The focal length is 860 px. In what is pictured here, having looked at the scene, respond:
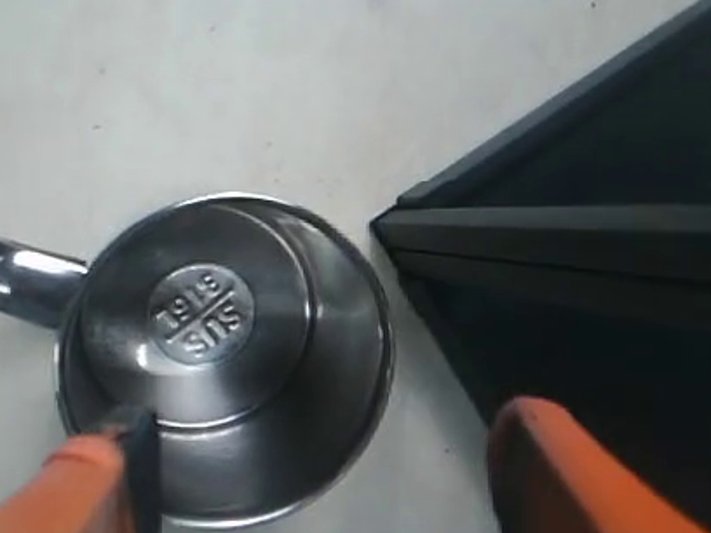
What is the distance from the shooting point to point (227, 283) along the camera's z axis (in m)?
0.279

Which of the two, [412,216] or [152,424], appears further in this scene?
[412,216]

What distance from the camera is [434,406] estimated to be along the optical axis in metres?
0.312

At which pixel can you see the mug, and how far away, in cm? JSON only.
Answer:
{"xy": [225, 352], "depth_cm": 28.1}

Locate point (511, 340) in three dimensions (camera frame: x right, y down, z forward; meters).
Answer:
(0.054, 0.026, 0.302)

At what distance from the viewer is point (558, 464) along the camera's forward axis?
0.322 ft

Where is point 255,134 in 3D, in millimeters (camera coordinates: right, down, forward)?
(-34, -44, 287)

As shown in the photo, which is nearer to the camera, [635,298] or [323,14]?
[635,298]

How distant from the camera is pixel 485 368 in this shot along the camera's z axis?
301 millimetres

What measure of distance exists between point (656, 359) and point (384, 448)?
0.334ft

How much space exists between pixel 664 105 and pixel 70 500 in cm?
28.5

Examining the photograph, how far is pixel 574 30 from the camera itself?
32.0 centimetres

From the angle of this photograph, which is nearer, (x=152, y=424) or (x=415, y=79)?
(x=152, y=424)

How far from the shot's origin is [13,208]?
266 millimetres

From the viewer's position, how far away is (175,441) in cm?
27.1

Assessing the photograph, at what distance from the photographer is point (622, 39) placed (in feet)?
1.065

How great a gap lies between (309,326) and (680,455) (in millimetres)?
144

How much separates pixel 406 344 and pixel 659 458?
0.328 ft
